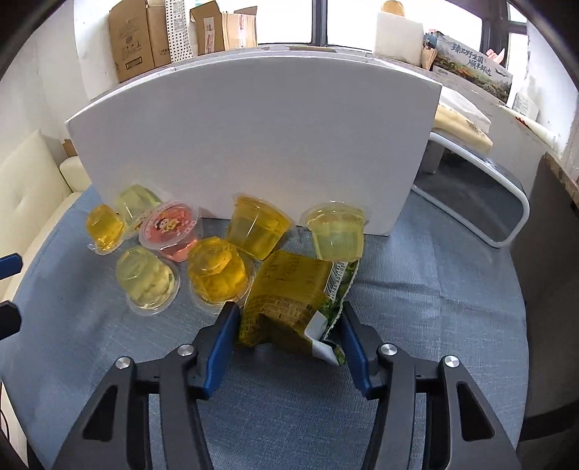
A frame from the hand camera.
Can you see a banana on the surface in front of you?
No, there isn't one.

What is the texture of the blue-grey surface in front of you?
It has a fine, woven fabric-like texture.

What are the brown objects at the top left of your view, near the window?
Cardboard boxes

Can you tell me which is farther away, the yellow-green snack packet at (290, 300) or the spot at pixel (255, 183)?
The spot at pixel (255, 183).

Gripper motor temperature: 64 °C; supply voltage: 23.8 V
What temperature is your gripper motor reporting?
My gripper motor is reporting 64 °C.

